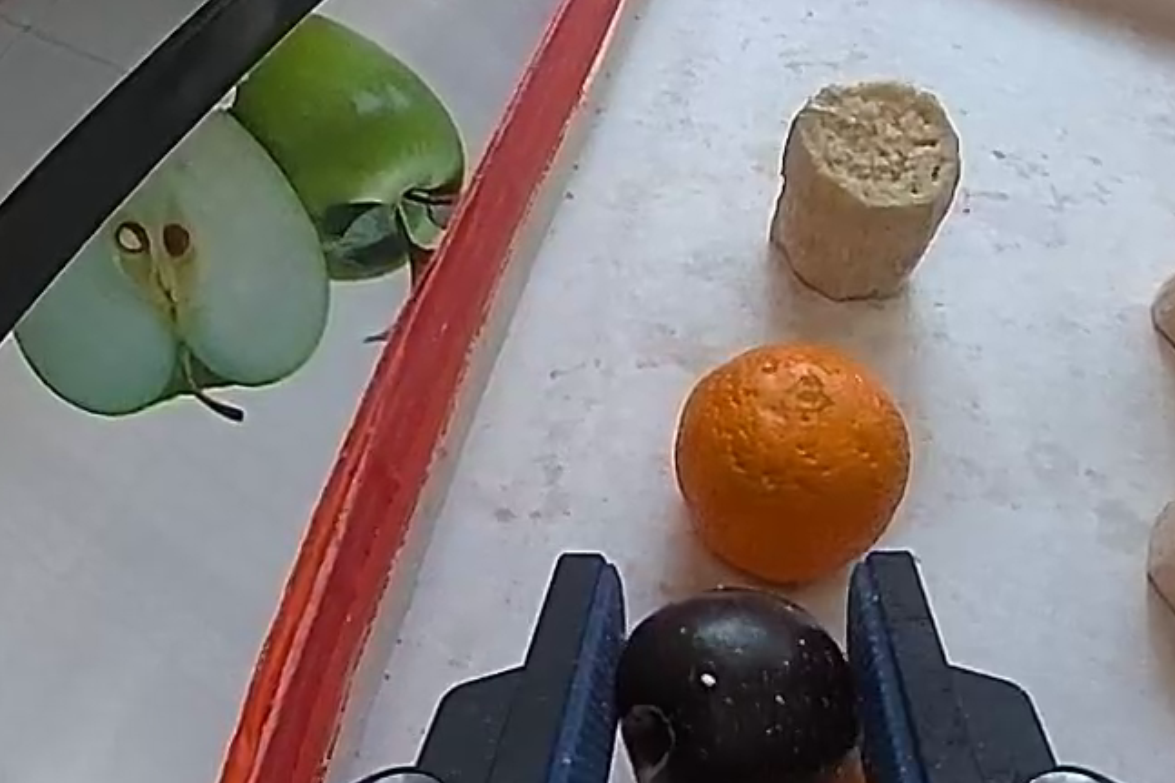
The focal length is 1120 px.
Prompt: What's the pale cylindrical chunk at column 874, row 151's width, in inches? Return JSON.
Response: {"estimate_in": 1.1}

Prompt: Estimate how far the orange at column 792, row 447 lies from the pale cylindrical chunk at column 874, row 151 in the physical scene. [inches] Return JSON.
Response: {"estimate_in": 2.2}

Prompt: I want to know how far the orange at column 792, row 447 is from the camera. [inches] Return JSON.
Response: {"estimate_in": 6.1}

